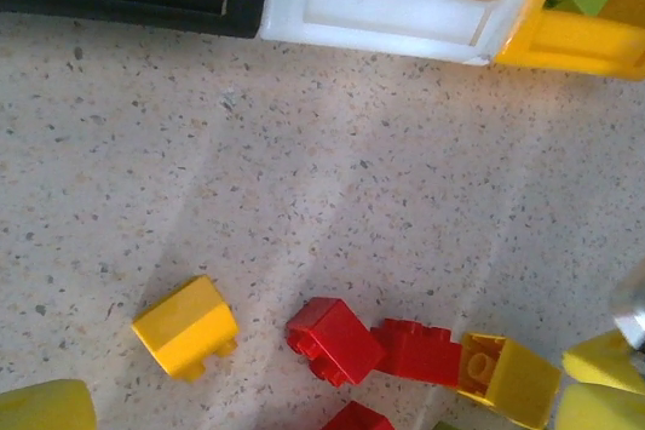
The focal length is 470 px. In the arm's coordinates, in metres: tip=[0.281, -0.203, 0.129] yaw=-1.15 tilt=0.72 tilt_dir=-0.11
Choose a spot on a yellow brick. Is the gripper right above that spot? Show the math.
Yellow brick: at (186, 326)
Spot straight below the gripper: (221, 351)
Offset right in the picture ≈ -0.016 m
Offset up in the picture ≈ 0.010 m
Picture right, in the arm's axes = (cos(yaw), sin(yaw)) = (cos(-1.15), sin(-1.15)) = (0.408, -0.913)
Picture up, in the arm's axes = (-sin(yaw), cos(yaw)) = (0.913, 0.408)
Move = offset right × picture right + offset up × picture up = -0.016 × (0.408, -0.913) + 0.010 × (0.913, 0.408) = (0.003, 0.019) m
New position = tip + move = (0.281, -0.203) + (0.003, 0.019) = (0.284, -0.184) m
Length of the move = √(0.003² + 0.019²) = 0.019 m
Lined up (within 0.02 m)? 0.019 < 0.02, so yes
